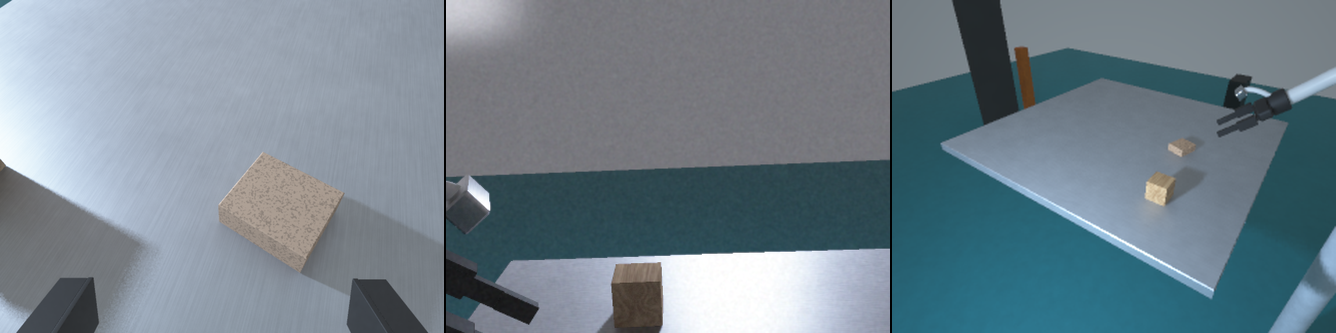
**Question:** I'd like to know the distance between the surface at (303, 265) and the box at (280, 210).
(A) 2.2 cm (B) 4.0 cm
**Answer:** B

**Question:** In this image, is the box at (280, 210) over 60 cm away from the camera?
(A) Yes (B) No
**Answer:** B

**Question:** how much further back is the surface at (435, 4) compared to the surface at (76, 152)
(A) 8.5 cm (B) 15.8 cm
**Answer:** B

**Question:** The surface at (31, 10) or the surface at (108, 197): which one is nearer the camera?
(A) the surface at (31, 10) (B) the surface at (108, 197)
**Answer:** B

**Question:** In this picture, how far from the camera is the surface at (246, 106)?
(A) 33.7 cm (B) 20.3 cm
**Answer:** A

**Question:** Length of the straight line joining the surface at (51, 63) and the surface at (246, 106)?
(A) 50.3 cm (B) 212.1 cm (C) 103.3 cm (D) 24.5 cm
**Answer:** D

**Question:** Can you tell how much farther the camera is from the surface at (51, 63) than from the surface at (303, 265)?
(A) 33.1 cm (B) 119.9 cm (C) 62.9 cm (D) 17.4 cm
**Answer:** D

